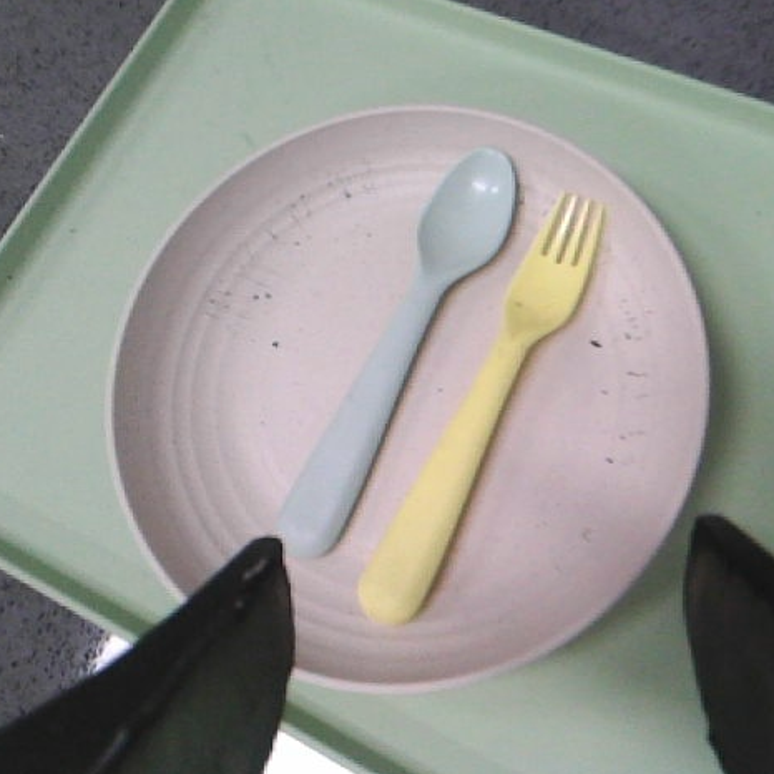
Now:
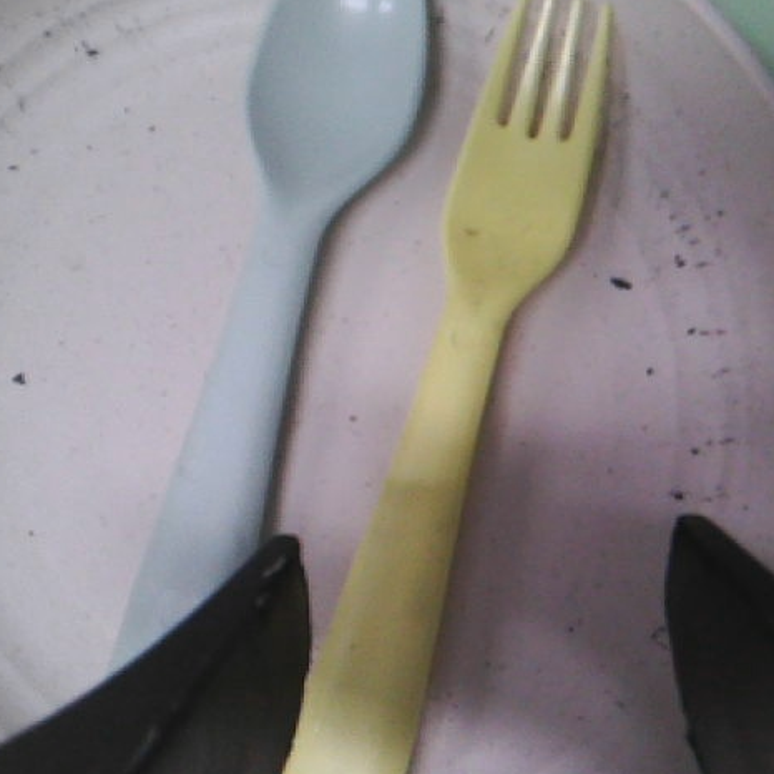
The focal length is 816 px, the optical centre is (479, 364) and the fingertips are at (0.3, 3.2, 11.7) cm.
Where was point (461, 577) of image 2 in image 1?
[482, 484]
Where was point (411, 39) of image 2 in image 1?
[504, 206]
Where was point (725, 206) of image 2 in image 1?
[652, 308]
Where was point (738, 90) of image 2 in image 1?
[660, 251]
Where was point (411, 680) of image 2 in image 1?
[446, 523]
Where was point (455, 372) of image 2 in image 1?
[497, 370]
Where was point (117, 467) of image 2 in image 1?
[314, 395]
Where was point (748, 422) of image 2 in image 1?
[651, 425]
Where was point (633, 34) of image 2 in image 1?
[614, 220]
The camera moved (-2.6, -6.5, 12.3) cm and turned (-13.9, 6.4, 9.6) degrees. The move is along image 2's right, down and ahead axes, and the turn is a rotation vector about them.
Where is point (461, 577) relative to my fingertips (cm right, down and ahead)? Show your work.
Same point in image 1: (482, 484)
Lens distortion: small
Without the rotation = (482, 484) rotated by (13.9, -6.4, -9.6) degrees = (394, 291)
Disparity in y = 291 - 577 = -286 px
Pixels from centre = 291 - 364 = -73 px
Depth = (focal length * move down - pixels from centre * move ahead) / disparity = (816 * (-6.5) - (-73) * 12.3) / (-286) = (-5304 - (-897.9)) / (-286) = -4406.1 / (-286) = 15.4 cm
Right of the camera = (x - centre x) * depth / focal length = (461 - 479) * 15.4 / 816 = -0.3 cm
Down from the camera = (y - centre y) * depth / focal length = (577 - 364) * 15.4 / 816 = 4.0 cm
From the fingertips = (right, down, depth) - fingertips = (-0.3, 4.0, 15.4) - (0.3, 3.2, 11.7) = (-0.6, 0.8, 3.7) cm
Would the fingertips close on that exact spot? no
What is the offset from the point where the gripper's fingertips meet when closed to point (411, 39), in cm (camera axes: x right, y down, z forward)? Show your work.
Same point in image 1: (504, 206)
Lens distortion: small
Without the rotation = (504, 206) rotated by (13.9, -6.4, -9.6) degrees = (364, -9)
Disparity in y = -9 - 39 = -48 px
Pixels from centre = -9 - 364 = -373 px
Depth = (focal length * move down - pixels from centre * move ahead) / disparity = (816 * (-6.5) - (-373) * 12.3) / (-48) = (-5304 - (-4587.9)) / (-48) = -716.1 / (-48) = 14.9 cm
Right of the camera = (x - centre x) * depth / focal length = (411 - 479) * 14.9 / 816 = -1.2 cm
Down from the camera = (y - centre y) * depth / focal length = (39 - 364) * 14.9 / 816 = -5.9 cm
From the fingertips = (right, down, depth) - fingertips = (-1.2, -5.9, 14.9) - (0.3, 3.2, 11.7) = (-1.5, -9.1, 3.2) cm
Would the fingertips close on that exact spot? no
